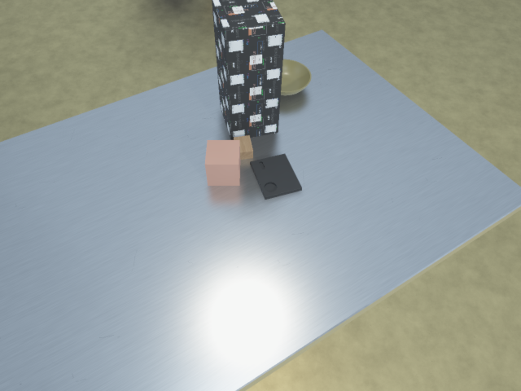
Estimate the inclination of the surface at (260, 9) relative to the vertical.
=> 90 deg
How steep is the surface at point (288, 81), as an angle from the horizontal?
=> 1 deg
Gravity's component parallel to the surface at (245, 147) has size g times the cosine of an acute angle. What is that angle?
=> 90 deg
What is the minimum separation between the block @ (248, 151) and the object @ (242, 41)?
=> 0.01 m
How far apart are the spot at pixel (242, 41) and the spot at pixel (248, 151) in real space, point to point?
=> 0.21 m
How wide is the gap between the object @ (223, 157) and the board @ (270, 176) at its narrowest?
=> 0.02 m
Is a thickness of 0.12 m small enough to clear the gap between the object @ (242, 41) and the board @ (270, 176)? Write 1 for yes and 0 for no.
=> 0
